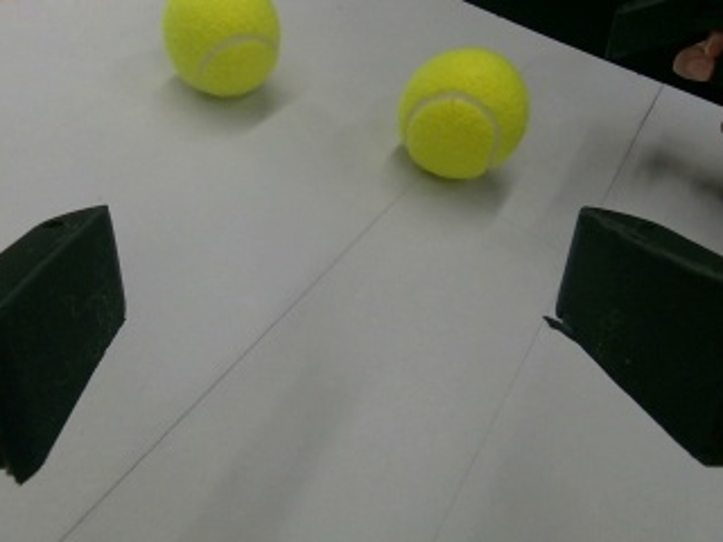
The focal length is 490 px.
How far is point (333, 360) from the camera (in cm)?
19.7
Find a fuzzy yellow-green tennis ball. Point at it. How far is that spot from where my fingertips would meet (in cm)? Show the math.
Where the fingertips would meet: pixel (330, 249), depth ≈ 10.8 cm
Fuzzy yellow-green tennis ball: pixel (464, 105), depth ≈ 23.3 cm
Ahead = object depth − fingertip depth = 23.3 − 10.8 = 12.5 cm
Right of the fingertips ≈ 6.9 cm
Down from the fingertips ≈ -7.4 cm
Distance = √(ahead² + right² + down²) = √(12.5² + 6.9² + (-7.4)²) = 16.1 cm
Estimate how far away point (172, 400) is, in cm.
17.7
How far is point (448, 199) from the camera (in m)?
0.270
